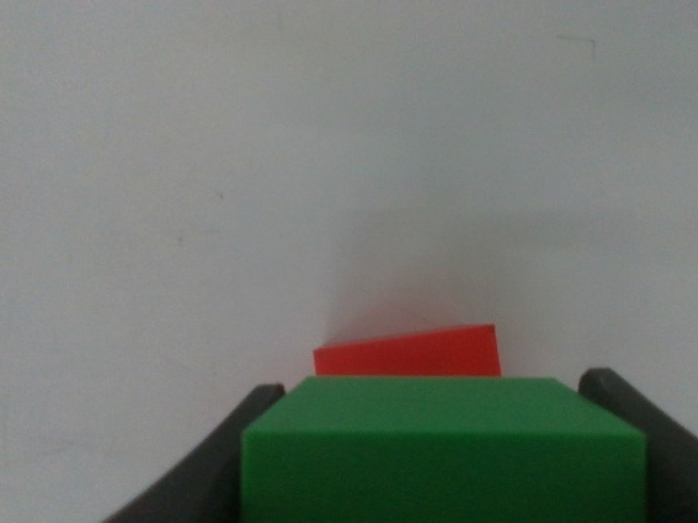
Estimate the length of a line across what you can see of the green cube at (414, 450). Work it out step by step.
Actual size ≈ 5.4 cm
Edges: (243, 450), (644, 450)
Size in pixels = 644 - 243 = 401 px
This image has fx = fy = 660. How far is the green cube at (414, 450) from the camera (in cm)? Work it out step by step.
Distance from the camera = focal length × actual size / size in pixels = 660 × 5.4 / 401 = 8.9 cm
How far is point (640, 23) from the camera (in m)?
0.247
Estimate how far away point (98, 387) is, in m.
0.218
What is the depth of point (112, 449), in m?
0.217
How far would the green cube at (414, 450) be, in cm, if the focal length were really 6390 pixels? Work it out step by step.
Distance from the camera = focal length × actual size / size in pixels = 6390 × 5.4 / 401 = 86.0 cm
